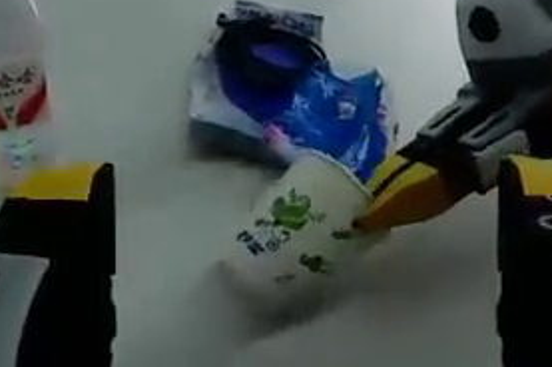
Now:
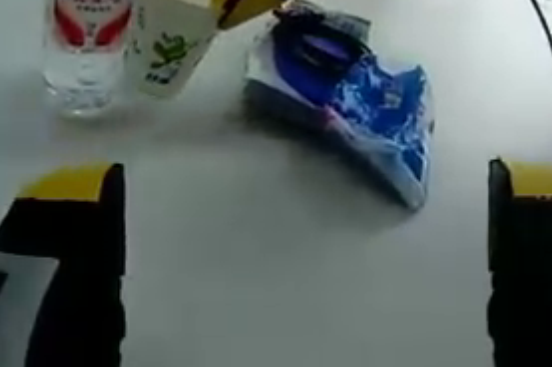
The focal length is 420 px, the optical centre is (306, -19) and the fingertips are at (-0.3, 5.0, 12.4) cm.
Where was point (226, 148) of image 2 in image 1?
[177, 192]
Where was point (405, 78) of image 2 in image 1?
[361, 84]
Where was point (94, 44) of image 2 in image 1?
[17, 125]
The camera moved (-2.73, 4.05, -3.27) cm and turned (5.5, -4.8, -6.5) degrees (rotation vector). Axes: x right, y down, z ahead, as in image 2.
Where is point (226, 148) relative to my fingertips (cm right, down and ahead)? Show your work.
Match in image 1: (177, 192)
Lens distortion: too large to triangulate
Depth by eye ~ 27.2 cm
Right of the camera ~ -5.6 cm
Down from the camera ~ 11.6 cm
From the fingertips = (right, down, depth) - fingertips = (-5.6, 11.6, 27.2) - (-0.3, 5.0, 12.4) = (-5.3, 6.6, 14.8) cm
Would the fingertips close on that exact spot? no
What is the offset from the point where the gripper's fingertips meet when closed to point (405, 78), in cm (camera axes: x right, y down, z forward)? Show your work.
Match in image 1: (361, 84)
Lens distortion: small
With the camera's turn undone = (361, 84) rotated by (-5.5, 4.8, 6.5) degrees = (384, 138)
Shift in y = 138 - 78 = 60 px
Pixels from centre = 138 - (-19) = 157 px
Depth = (focal length * move down - pixels from centre * move ahead) / shift = (420 * 4.05 - 157 * (-3.27)) / 60 = (1701 - (-513.39)) / 60 = 2214.39 / 60 = 36.9 cm
Right of the camera ~ 9.0 cm
Down from the camera ~ 8.9 cm
From the fingertips = (right, down, depth) - fingertips = (9.0, 8.9, 36.9) - (-0.3, 5.0, 12.4) = (9.3, 3.9, 24.5) cm
Would the fingertips close on that exact spot? no
